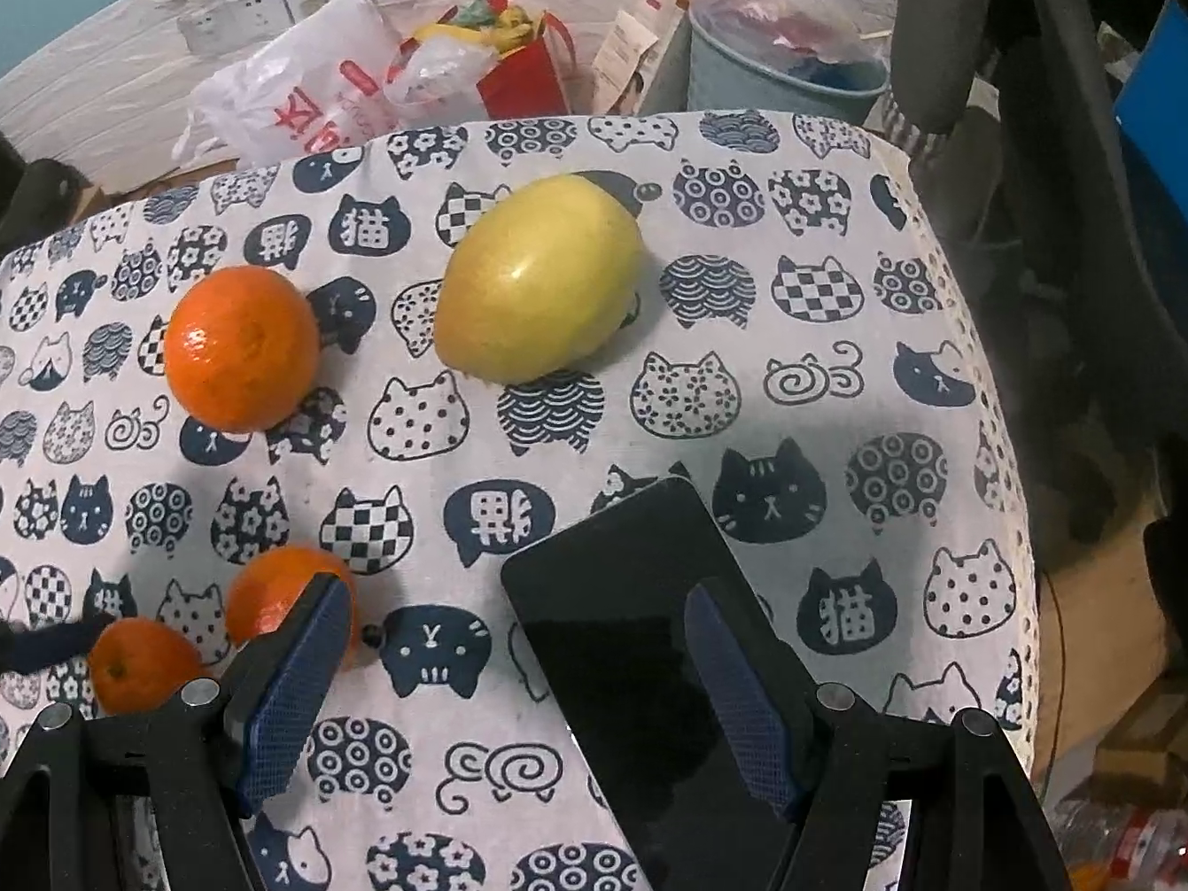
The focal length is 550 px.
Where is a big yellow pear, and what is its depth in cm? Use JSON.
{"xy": [541, 278], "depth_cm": 15.9}
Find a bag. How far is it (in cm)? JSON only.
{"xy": [310, 90], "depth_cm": 52.4}
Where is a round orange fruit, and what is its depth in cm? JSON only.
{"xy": [271, 582], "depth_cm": 15.5}
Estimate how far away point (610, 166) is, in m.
0.217
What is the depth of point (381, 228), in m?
0.227
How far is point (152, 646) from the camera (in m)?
0.153
